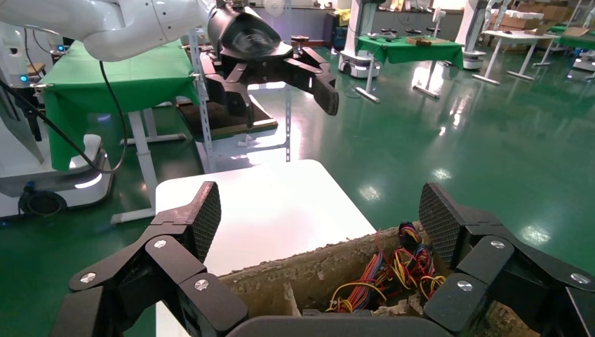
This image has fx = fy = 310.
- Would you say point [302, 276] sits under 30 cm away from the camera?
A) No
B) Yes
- A
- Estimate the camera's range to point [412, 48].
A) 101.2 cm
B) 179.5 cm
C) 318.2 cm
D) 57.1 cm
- C
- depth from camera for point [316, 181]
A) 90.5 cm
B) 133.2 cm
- A
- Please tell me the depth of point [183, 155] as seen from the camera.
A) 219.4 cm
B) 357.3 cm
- A
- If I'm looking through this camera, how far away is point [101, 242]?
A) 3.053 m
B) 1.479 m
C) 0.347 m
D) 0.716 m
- B
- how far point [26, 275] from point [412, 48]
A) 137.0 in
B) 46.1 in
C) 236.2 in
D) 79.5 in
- A
